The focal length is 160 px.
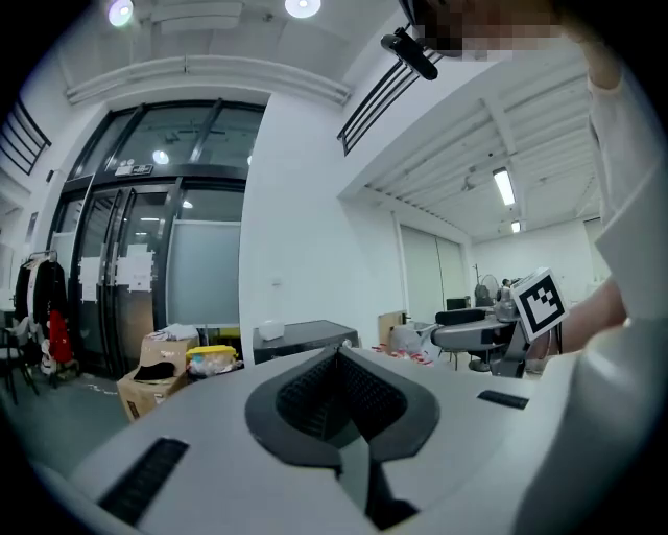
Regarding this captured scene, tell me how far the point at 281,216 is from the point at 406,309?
2225 millimetres

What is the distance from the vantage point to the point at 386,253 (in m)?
2.327

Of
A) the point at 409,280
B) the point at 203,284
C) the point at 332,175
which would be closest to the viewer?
the point at 203,284

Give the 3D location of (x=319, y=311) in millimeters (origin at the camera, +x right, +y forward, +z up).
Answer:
(-144, 1727, -468)

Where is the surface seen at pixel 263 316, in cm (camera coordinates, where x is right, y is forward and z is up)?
(-68.7, 145.5, -45.5)

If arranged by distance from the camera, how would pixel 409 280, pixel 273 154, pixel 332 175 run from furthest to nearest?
pixel 409 280
pixel 332 175
pixel 273 154

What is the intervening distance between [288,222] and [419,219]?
8.291ft

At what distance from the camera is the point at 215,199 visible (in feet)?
5.420

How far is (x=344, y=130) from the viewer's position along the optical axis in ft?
6.657

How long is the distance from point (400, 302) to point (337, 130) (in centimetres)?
319.1

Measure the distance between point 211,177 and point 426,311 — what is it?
4179 millimetres

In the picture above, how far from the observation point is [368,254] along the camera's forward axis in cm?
215.8

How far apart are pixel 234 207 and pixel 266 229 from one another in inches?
27.90

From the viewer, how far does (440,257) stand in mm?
3415

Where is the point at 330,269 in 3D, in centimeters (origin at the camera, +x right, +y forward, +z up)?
(-2.8, 185.4, 1.5)

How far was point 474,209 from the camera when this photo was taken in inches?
99.39

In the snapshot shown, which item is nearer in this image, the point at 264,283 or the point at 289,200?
the point at 264,283

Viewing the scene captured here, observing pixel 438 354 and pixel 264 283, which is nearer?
pixel 264 283

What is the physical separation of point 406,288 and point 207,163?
3.571m

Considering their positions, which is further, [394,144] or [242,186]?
[242,186]

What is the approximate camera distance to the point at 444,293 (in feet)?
10.710

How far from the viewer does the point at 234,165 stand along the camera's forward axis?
5.904 ft

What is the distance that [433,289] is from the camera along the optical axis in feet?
10.051
